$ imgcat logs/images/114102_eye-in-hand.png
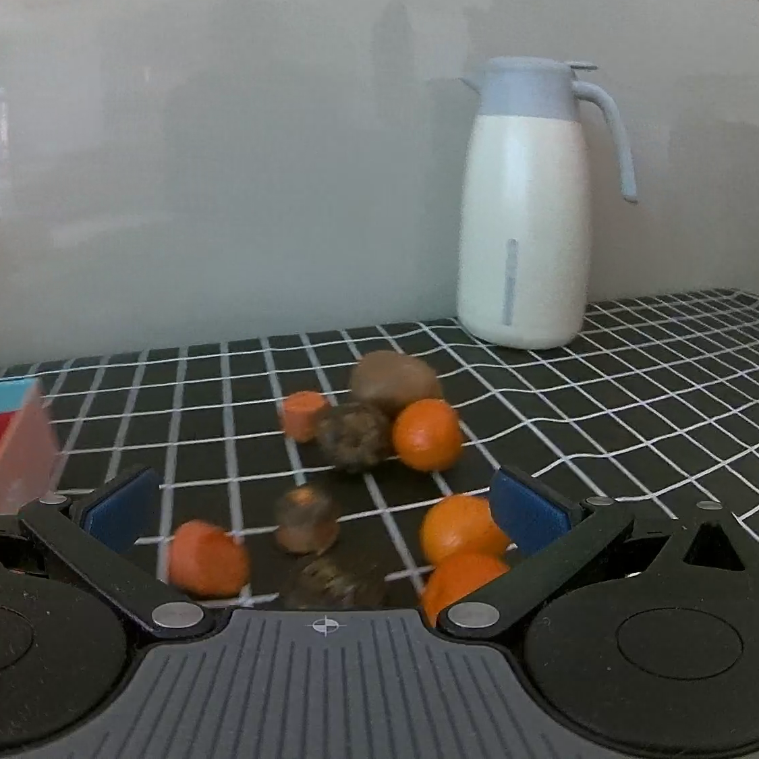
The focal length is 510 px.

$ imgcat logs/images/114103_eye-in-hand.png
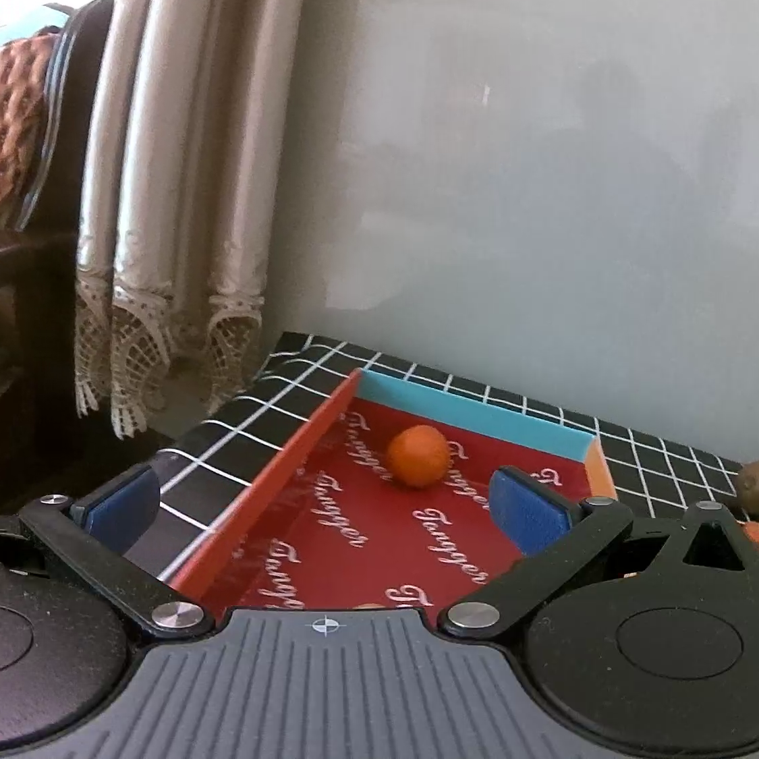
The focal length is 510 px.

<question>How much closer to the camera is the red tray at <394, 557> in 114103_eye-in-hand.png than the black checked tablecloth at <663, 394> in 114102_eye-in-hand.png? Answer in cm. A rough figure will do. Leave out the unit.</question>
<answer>10</answer>
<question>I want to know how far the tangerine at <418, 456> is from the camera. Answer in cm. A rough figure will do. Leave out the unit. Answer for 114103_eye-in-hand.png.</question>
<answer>29</answer>
